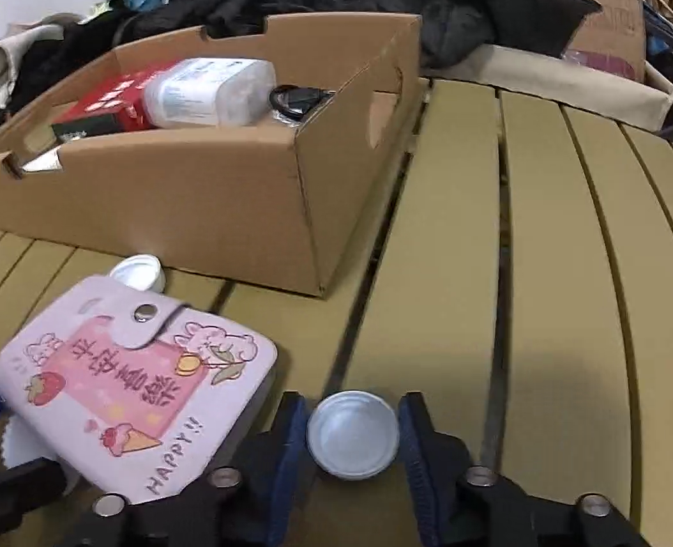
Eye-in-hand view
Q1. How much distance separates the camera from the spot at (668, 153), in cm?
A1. 23.5 centimetres.

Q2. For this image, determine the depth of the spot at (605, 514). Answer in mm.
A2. 56 millimetres.

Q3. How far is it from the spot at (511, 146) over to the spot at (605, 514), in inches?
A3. 9.0 inches.

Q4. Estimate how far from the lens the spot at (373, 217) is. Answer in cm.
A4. 19.1 centimetres.

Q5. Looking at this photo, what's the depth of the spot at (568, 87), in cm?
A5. 30.9 centimetres.

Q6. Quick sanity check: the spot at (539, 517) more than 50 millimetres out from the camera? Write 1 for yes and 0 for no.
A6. 1

